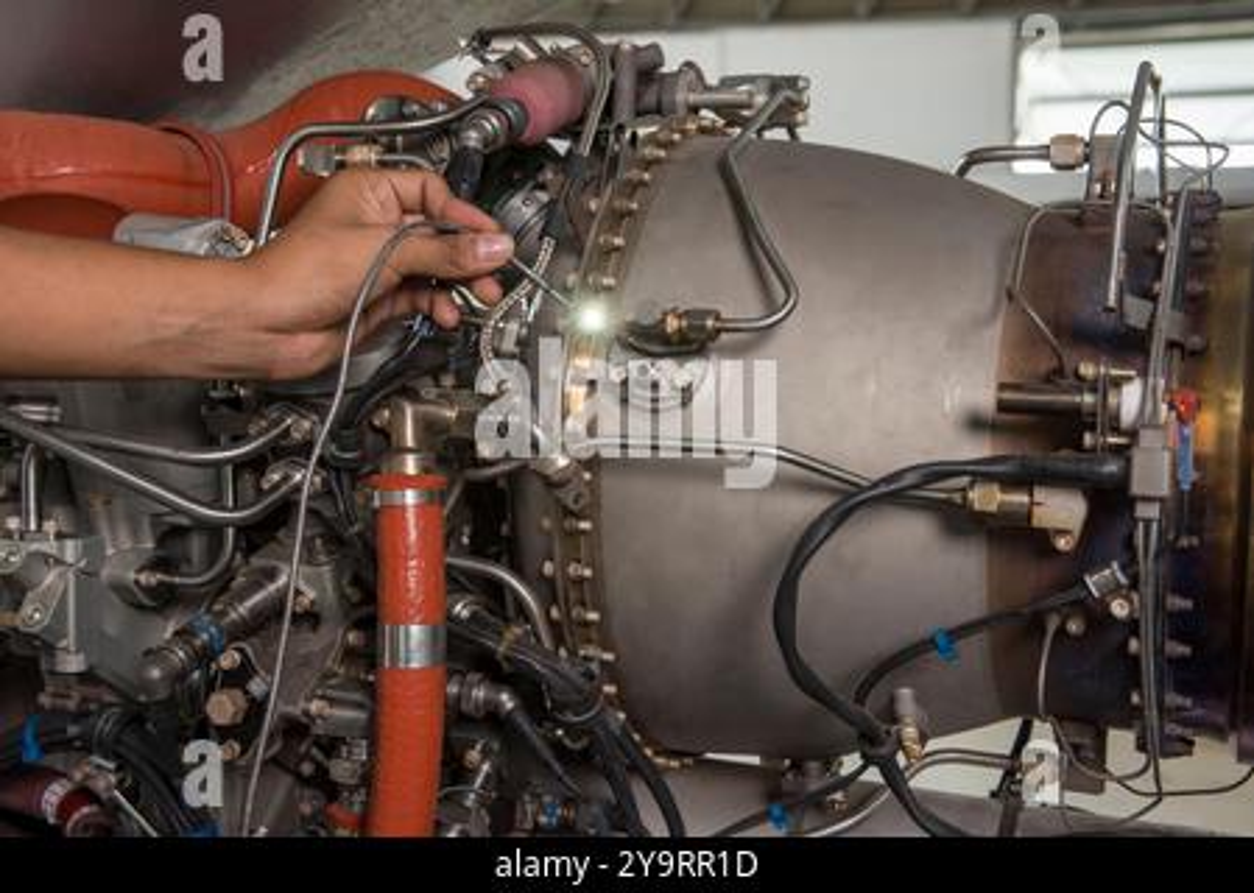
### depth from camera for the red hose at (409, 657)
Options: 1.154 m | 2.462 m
1.154 m

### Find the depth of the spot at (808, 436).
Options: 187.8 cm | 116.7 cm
116.7 cm

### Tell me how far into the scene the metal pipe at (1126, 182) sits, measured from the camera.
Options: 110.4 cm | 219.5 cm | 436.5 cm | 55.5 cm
110.4 cm

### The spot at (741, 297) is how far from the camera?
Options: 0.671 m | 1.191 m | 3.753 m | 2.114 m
1.191 m

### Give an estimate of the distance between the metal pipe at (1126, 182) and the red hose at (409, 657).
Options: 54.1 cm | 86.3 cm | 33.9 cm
54.1 cm

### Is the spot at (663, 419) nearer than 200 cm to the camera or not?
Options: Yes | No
Yes

